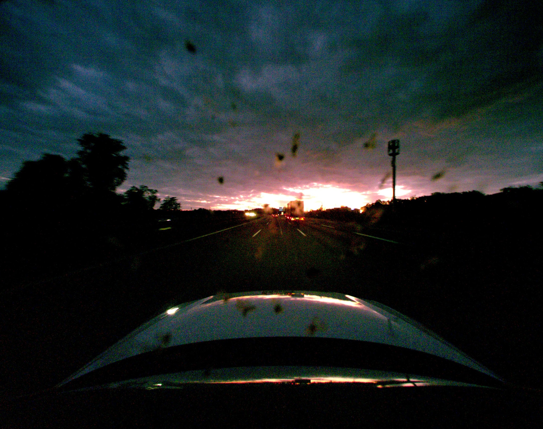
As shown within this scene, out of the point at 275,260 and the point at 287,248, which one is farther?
the point at 287,248

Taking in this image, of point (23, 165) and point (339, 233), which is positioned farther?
point (23, 165)

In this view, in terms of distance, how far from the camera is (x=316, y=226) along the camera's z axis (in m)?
22.7

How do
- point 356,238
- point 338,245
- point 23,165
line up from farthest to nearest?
point 23,165 > point 356,238 > point 338,245

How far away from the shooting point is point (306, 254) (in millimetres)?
7471

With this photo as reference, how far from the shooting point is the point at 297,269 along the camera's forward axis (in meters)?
5.47

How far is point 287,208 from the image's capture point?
151ft

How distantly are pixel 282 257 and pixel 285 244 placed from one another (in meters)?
3.43

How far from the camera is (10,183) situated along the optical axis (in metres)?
57.0

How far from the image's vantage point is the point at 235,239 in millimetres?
13006

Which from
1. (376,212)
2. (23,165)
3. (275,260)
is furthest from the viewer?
(23,165)

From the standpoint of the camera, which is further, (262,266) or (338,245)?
(338,245)

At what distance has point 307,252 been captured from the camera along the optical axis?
795 centimetres

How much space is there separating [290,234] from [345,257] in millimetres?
8740

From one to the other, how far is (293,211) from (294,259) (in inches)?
1202

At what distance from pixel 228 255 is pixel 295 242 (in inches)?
180

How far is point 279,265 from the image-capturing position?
607 centimetres

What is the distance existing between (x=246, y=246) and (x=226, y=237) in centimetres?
477

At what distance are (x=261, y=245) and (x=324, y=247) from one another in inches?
123

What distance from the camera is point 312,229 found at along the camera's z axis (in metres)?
19.0

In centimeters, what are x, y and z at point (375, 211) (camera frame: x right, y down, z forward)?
(2075, -39, 4213)

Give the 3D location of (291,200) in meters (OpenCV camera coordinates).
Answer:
(2.98, -2.32, 37.21)

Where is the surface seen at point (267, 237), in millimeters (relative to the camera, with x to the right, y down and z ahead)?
(-500, 1606, 13595)
